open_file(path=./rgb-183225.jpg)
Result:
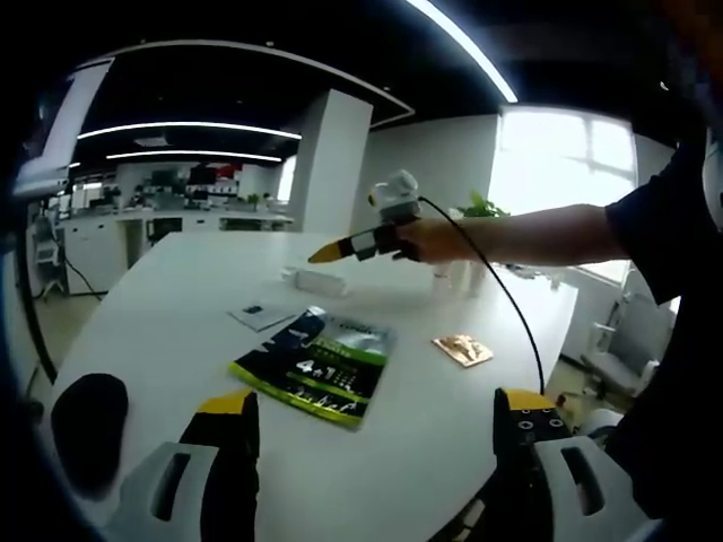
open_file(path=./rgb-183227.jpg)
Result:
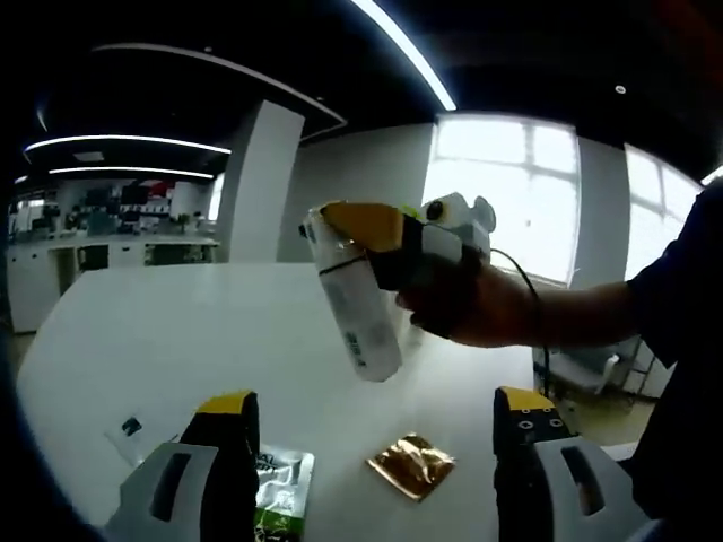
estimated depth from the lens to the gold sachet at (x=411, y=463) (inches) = 7
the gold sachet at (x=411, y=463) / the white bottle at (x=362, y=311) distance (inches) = 6
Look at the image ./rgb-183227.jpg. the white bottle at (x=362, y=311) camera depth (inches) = 6
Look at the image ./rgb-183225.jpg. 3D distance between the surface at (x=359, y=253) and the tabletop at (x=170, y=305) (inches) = 11
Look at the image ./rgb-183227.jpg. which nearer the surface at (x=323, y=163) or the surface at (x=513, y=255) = surface at (x=513, y=255)
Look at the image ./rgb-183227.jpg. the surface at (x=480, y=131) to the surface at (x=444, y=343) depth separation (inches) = 62
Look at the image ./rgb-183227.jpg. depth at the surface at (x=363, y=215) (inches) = 5
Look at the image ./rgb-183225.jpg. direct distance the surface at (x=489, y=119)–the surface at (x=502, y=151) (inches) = 19
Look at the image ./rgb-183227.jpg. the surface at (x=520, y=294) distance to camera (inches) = 8
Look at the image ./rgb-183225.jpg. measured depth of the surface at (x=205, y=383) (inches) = 6
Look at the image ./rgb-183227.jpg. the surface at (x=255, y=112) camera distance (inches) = 82
